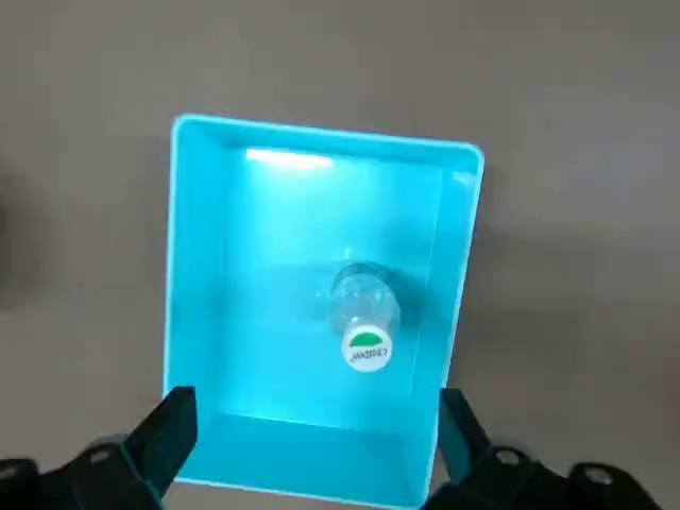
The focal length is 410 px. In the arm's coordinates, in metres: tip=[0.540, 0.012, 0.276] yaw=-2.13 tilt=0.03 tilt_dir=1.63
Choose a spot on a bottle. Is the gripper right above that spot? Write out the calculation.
Bottle: pixel (364, 305)
Where the gripper would land: (340, 294)
Gap right in the picture ≈ 0.018 m
Gap up in the picture ≈ 0.001 m
Picture right, in the arm's axes = (cos(yaw), sin(yaw)) = (cos(-2.13), sin(-2.13)) = (-0.531, -0.848)
Picture up, in the arm's axes = (-sin(yaw), cos(yaw)) = (0.848, -0.531)
Move = gap right * picture right + gap up * picture up = 0.018 * (-0.531, -0.848) + 0.001 * (0.848, -0.531) = (-0.009, -0.016) m
Target = tip + move = (0.540, 0.012) + (-0.009, -0.016) = (0.531, -0.004) m
Distance to move = sqrt((-0.009)^2 + (-0.016)^2) = 0.018 m
Lined up (within 0.02 m)? 0.018 < 0.02, so yes
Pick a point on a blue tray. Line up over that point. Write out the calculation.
Blue tray: pixel (277, 206)
Where the gripper would land: (340, 294)
Gap right in the picture ≈ -0.069 m
Gap up in the picture ≈ 0.067 m
Picture right, in the arm's axes = (cos(yaw), sin(yaw)) = (cos(-2.13), sin(-2.13)) = (-0.531, -0.848)
Picture up, in the arm's axes = (-sin(yaw), cos(yaw)) = (0.848, -0.531)
Move = gap right * picture right + gap up * picture up = -0.069 * (-0.531, -0.848) + 0.067 * (0.848, -0.531) = (0.093, 0.023) m
Target = tip + move = (0.540, 0.012) + (0.093, 0.023) = (0.633, 0.035) m
Distance to move = sqrt(0.093^2 + 0.023^2) = 0.096 m
Lined up before moving (within 0.02 m)? 0.096 >= 0.02, so no
